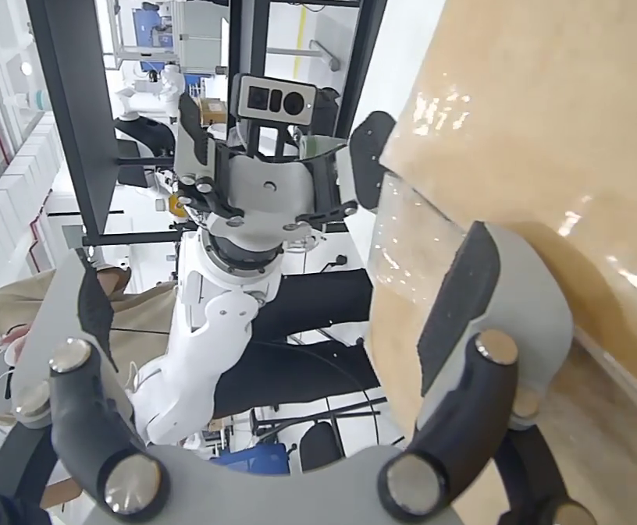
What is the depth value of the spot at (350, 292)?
about 96.6 cm
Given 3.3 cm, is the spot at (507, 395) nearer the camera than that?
no
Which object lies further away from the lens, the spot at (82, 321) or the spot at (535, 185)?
the spot at (535, 185)
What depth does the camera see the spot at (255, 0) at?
about 51.3 cm
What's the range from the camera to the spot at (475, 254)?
about 9.5 cm
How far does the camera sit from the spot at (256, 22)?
about 53.4 cm
